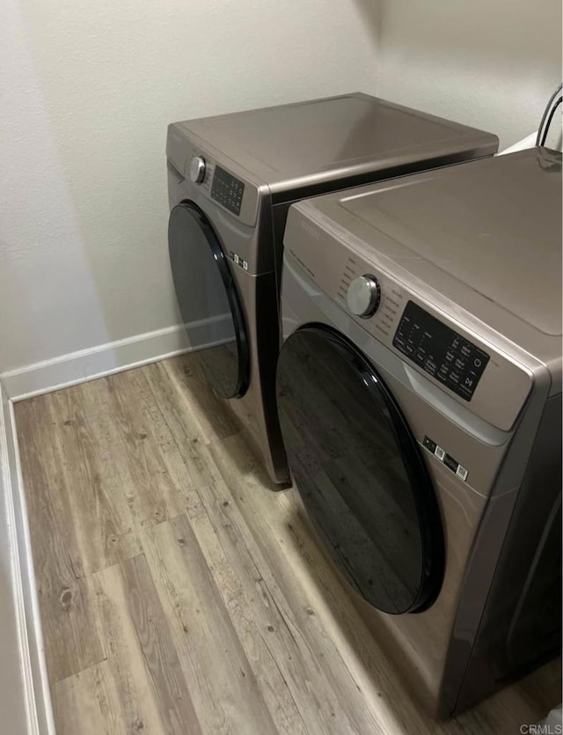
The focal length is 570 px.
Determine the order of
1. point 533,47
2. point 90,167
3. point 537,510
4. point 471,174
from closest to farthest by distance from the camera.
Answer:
point 537,510, point 471,174, point 533,47, point 90,167

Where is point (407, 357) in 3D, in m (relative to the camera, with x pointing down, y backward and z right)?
(-0.01, -0.73, 0.16)

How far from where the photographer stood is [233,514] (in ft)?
4.85

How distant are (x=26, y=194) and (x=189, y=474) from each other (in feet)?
2.92

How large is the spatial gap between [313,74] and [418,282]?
1.23 m

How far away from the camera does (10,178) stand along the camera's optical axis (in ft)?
5.00

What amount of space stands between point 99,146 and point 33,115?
176mm

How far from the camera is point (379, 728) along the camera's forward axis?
42.6 inches

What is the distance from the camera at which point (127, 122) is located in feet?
5.13

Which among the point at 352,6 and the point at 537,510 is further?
the point at 352,6

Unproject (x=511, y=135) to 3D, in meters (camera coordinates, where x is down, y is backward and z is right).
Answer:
(-0.55, -1.34, 0.54)

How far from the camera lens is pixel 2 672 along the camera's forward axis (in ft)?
3.22

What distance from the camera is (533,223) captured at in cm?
85

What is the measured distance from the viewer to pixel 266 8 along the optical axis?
1.54 metres

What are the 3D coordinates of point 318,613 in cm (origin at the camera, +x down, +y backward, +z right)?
(55, -126, 8)

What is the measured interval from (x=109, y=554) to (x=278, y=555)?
415mm

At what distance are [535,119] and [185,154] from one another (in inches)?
31.2

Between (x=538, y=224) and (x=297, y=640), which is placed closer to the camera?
(x=538, y=224)

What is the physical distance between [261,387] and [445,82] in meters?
0.93

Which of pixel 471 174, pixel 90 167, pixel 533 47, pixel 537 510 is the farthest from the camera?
pixel 90 167

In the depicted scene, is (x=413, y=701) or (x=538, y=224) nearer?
(x=538, y=224)

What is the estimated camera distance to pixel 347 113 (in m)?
1.45

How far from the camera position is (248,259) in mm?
1131
